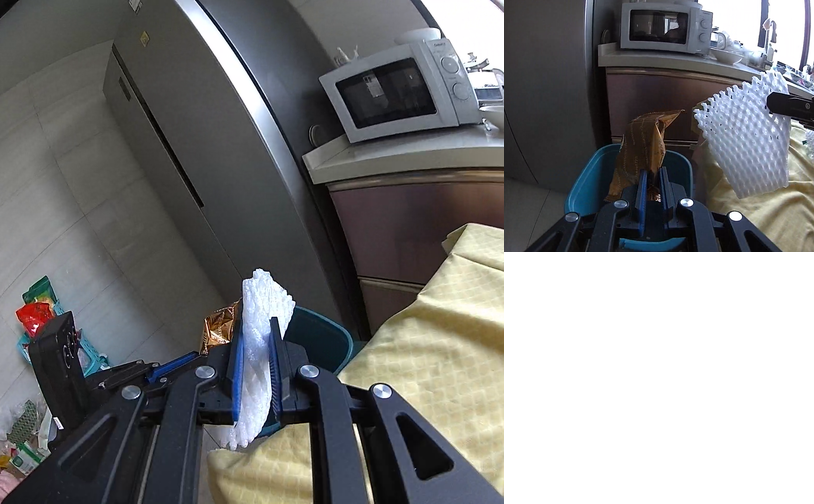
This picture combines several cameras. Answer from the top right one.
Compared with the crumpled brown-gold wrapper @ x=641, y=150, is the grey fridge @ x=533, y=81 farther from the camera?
yes

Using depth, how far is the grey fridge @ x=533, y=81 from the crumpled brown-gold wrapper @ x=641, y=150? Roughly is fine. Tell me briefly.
Just about 61 centimetres.

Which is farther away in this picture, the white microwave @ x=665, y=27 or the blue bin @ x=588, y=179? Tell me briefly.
I'd go with the white microwave.

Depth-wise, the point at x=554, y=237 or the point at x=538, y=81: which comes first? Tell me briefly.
The point at x=554, y=237 sits closer.

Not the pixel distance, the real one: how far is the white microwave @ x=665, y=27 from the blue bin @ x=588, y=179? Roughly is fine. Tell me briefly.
My estimate is 72 centimetres.

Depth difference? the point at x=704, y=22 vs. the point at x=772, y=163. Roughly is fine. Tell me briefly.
52 centimetres more distance.

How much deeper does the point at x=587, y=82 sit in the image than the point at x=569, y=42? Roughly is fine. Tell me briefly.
The point at x=587, y=82 is farther by 9 centimetres.

